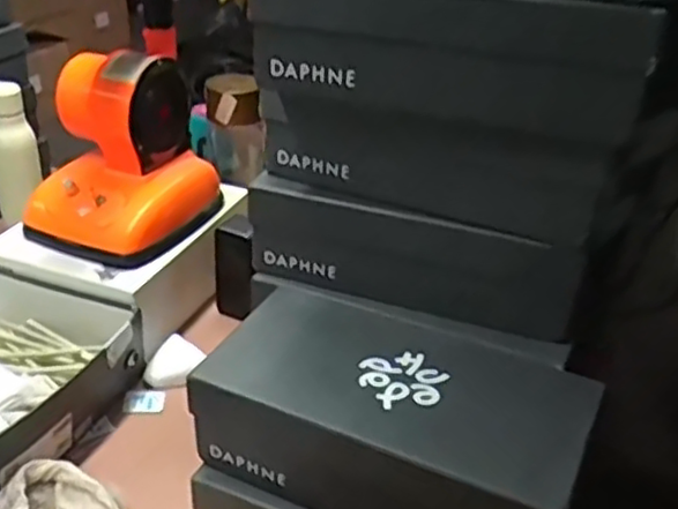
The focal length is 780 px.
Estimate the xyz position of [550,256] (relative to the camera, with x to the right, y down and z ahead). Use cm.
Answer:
(17.0, 0.3, 65.0)

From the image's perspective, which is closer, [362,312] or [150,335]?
[362,312]

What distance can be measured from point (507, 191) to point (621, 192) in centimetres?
33.7

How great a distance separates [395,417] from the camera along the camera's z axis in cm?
59.4

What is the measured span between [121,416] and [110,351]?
0.286 feet

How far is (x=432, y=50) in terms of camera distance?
586mm

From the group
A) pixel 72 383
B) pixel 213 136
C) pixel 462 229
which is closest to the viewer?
pixel 462 229

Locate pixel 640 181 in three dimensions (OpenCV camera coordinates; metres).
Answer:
(0.332, -0.079, 0.904)

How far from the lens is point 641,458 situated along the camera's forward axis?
1175 millimetres

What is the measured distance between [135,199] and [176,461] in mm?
309

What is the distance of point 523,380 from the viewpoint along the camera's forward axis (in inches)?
25.07

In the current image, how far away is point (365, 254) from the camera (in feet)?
2.35

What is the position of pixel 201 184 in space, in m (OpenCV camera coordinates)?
(-0.173, -0.088, 0.978)

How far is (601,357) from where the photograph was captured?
1.12 metres

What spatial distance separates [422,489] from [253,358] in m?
0.17

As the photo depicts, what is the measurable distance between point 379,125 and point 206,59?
0.72 m

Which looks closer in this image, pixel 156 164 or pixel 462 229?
pixel 462 229

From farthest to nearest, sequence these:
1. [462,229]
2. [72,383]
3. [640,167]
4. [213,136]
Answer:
[213,136] → [640,167] → [72,383] → [462,229]

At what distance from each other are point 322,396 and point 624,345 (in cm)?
64.5

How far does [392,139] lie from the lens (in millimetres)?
647

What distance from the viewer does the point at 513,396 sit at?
0.62m

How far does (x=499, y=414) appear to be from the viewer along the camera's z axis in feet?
1.98

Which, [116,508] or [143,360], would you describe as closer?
[116,508]
